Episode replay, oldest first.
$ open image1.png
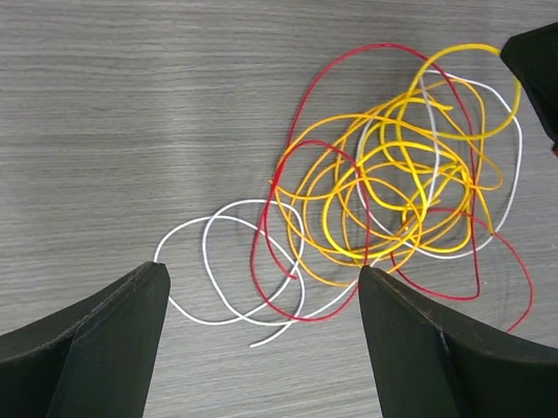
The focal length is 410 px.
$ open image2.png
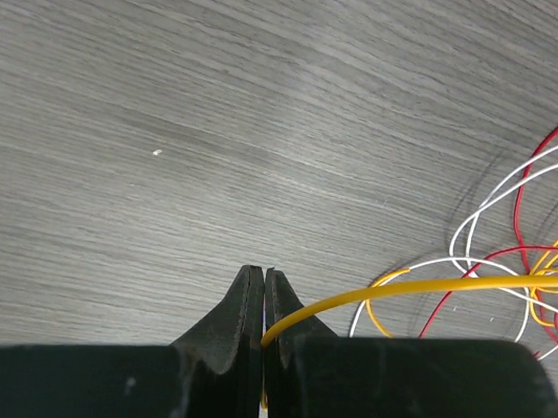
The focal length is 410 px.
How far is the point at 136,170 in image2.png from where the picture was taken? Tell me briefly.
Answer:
Approximately 17.3 cm.
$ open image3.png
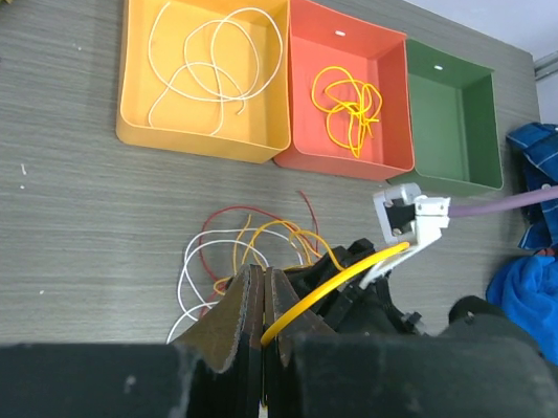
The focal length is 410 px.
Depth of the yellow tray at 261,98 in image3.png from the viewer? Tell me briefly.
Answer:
I'd estimate 52.7 cm.
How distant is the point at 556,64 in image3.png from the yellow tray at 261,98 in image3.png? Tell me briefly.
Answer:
Approximately 67.5 cm.
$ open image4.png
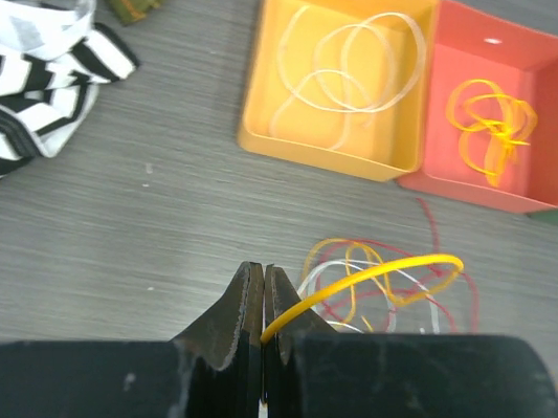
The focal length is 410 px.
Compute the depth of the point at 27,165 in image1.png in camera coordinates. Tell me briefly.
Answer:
Its depth is about 24.2 cm.
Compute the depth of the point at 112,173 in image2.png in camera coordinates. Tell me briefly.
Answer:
Estimated at 17.2 cm.
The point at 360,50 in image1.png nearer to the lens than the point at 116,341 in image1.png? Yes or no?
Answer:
no
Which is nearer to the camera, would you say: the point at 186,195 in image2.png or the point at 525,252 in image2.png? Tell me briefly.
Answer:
Should be the point at 186,195 in image2.png.
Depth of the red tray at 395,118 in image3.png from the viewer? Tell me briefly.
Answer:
Roughly 58.1 cm from the viewpoint.
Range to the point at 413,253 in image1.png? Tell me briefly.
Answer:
I'd estimate 32.4 cm.
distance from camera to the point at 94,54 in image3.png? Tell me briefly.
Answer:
44.4 cm, roughly.
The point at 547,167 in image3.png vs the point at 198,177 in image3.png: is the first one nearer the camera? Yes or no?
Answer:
no
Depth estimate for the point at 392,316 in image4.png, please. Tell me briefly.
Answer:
It's about 45.1 cm away.
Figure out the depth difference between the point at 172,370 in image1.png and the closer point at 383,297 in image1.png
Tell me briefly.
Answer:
I'd say 15.9 cm.
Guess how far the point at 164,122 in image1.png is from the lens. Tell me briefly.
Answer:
Depth: 26.2 cm.
